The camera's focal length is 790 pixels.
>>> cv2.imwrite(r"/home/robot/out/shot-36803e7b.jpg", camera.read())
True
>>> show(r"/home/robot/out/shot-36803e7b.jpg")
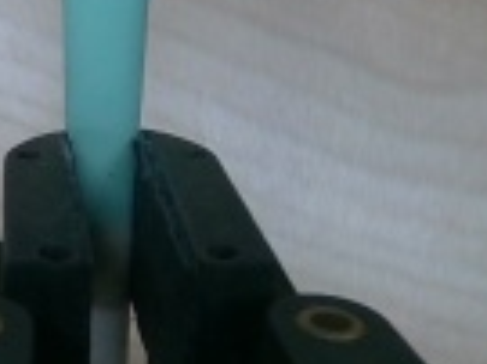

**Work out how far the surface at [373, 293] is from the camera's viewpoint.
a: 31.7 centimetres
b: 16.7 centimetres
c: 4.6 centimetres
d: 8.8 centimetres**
b

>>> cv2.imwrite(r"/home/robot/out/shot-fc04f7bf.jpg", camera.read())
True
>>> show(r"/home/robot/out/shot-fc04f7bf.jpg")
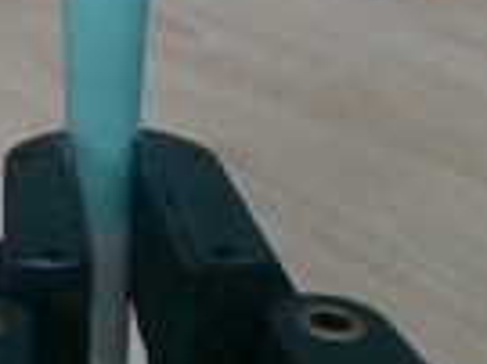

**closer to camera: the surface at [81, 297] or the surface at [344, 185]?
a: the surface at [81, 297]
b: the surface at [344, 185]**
a

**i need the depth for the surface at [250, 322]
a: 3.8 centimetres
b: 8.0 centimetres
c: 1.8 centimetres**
b

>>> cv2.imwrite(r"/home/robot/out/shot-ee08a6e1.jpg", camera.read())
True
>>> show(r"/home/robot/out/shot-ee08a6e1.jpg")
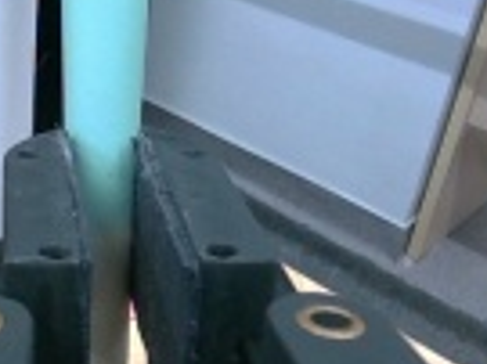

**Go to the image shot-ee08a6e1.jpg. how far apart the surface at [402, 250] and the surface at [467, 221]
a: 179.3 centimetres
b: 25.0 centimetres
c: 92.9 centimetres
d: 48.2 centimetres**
b

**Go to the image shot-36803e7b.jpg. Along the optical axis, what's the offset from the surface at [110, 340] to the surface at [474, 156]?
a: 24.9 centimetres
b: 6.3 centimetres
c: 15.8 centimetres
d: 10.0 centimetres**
b

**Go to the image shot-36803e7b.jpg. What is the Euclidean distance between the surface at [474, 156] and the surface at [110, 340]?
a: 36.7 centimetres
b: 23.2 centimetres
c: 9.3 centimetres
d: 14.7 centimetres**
c

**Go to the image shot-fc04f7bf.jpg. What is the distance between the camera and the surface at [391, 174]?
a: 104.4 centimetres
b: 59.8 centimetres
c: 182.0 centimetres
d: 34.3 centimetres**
d

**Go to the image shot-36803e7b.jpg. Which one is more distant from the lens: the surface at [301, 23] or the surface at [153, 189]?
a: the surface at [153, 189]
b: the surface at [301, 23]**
b

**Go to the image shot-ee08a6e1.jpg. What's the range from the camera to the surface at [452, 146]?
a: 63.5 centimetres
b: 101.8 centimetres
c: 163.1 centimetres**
c

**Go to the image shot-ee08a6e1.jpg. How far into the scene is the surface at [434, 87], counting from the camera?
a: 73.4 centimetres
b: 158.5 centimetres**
b

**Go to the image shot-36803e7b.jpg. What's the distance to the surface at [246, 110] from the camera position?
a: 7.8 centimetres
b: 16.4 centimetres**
b

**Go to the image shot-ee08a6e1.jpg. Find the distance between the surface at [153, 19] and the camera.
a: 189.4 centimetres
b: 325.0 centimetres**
a

